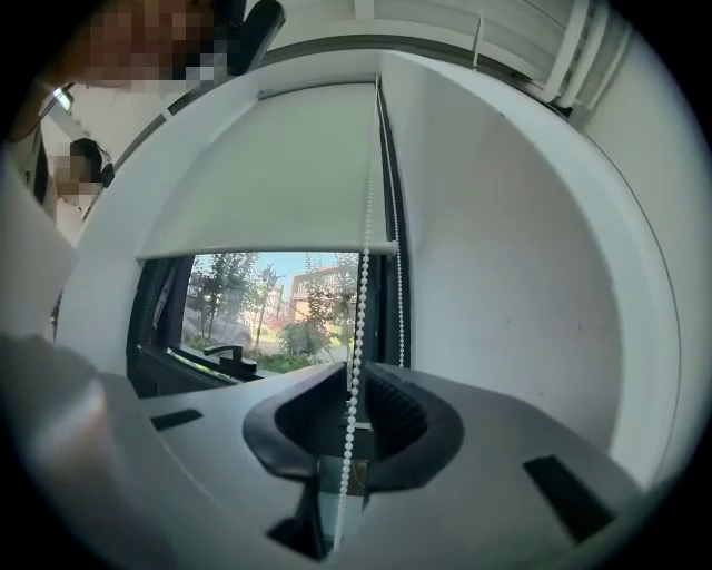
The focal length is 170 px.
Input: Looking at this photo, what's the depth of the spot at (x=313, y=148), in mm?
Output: roughly 363mm
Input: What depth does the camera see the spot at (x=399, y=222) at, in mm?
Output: roughly 291mm
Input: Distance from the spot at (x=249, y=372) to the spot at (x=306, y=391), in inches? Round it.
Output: roughly 16in
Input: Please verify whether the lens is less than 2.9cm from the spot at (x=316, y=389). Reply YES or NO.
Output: NO
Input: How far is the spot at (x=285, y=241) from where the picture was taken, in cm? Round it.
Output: roughly 28cm
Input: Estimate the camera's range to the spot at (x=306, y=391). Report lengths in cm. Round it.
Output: roughly 7cm
